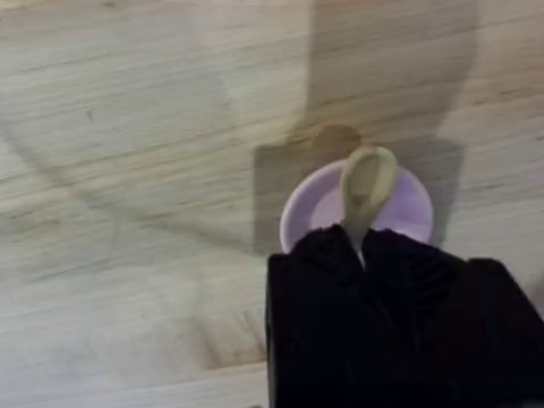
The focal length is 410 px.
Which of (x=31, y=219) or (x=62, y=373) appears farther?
(x=62, y=373)

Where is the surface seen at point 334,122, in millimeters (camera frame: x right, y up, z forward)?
(30, 39, 202)

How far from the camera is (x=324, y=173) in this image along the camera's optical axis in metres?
0.201

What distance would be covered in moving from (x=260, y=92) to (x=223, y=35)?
29 mm

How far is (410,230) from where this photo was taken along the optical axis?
220mm

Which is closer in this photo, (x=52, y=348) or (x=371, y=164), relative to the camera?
(x=371, y=164)

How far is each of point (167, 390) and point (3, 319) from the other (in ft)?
0.372

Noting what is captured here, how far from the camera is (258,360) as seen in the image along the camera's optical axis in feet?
0.891

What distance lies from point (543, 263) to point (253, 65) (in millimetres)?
202

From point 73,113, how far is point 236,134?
0.078 m

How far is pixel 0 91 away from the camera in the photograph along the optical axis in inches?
7.38

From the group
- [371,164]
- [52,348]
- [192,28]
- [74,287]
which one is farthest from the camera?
[52,348]

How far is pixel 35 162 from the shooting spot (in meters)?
0.204

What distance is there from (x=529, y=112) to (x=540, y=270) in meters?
0.100

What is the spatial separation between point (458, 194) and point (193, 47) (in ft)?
0.506

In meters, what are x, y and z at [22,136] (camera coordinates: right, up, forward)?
(-0.121, 0.033, 0.198)

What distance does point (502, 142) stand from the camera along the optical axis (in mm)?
211

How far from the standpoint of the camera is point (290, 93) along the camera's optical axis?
195mm

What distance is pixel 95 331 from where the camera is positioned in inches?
10.03

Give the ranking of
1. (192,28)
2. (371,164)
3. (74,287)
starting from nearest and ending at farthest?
(192,28), (371,164), (74,287)

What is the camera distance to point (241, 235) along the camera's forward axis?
0.748 ft

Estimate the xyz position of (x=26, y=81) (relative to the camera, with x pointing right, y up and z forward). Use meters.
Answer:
(-0.112, 0.056, 0.186)

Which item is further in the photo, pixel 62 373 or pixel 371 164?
pixel 62 373
